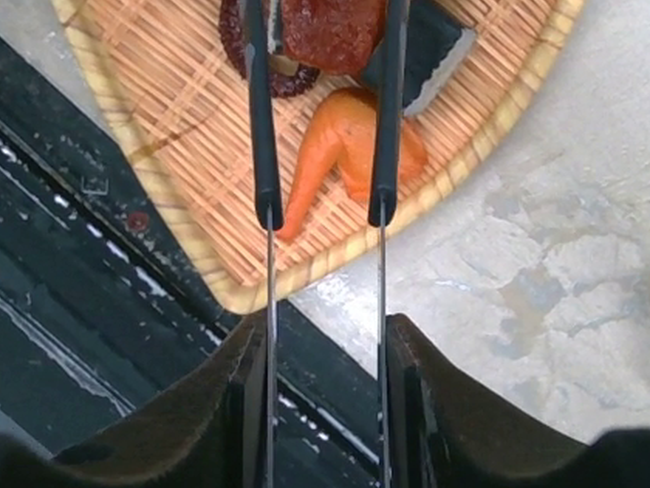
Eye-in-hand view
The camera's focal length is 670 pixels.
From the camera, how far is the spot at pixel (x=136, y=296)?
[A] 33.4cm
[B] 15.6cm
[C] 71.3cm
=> A
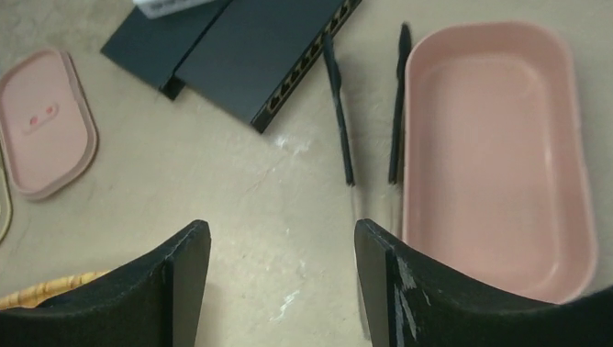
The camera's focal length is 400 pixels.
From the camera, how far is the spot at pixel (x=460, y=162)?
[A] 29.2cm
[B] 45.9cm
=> A
